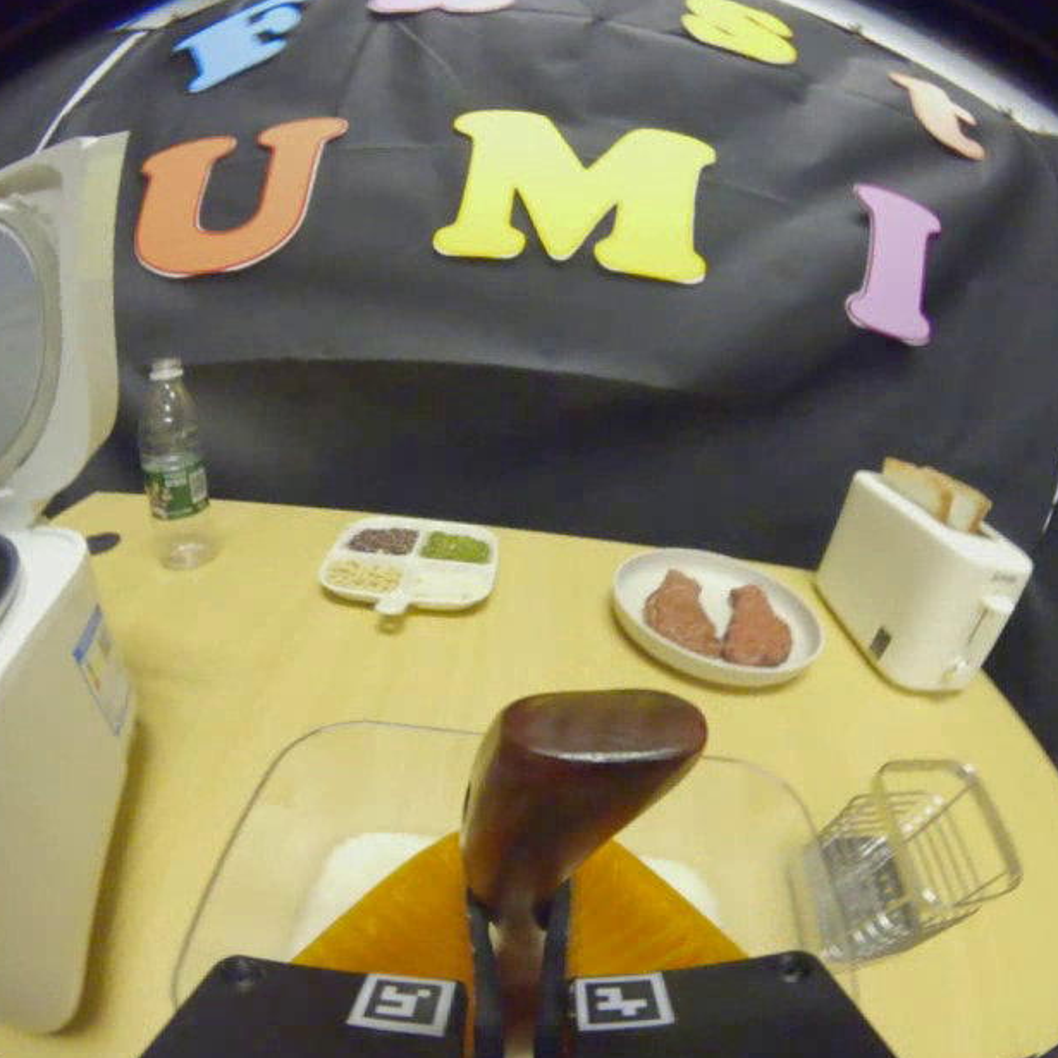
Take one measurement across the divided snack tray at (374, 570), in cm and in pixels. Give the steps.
Physical span: about 17.4 cm
Opposite edges: (324, 558), (496, 576)
Apparent span = sqrt((496 - 324)^2 + (576 - 558)^2) = 173 px
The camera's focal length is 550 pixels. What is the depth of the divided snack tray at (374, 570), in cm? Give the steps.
Distance = focal length * physical span / apparent span = 550 * 17.4 / 173 = 55.3 cm
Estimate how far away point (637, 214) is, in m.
0.53
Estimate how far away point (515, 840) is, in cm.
8.5
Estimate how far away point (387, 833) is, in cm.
26.4
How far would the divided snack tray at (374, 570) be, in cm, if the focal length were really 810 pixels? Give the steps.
Distance = focal length * physical span / apparent span = 810 * 17.4 / 173 = 81.5 cm
